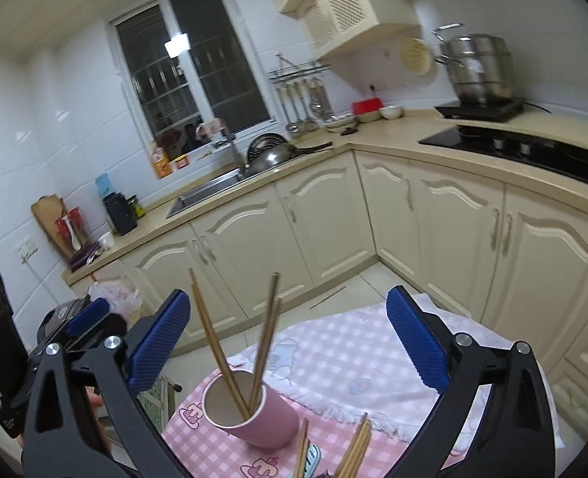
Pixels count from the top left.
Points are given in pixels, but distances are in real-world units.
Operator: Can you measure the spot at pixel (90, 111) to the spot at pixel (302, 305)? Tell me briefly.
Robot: Best guess: 1914 mm.
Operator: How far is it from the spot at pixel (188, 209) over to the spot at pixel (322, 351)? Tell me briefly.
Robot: Approximately 939 mm.
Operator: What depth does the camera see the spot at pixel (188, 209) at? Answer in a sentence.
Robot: It's 1071 mm away.
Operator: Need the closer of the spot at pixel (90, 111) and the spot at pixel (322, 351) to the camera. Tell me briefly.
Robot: The spot at pixel (322, 351), it seems.
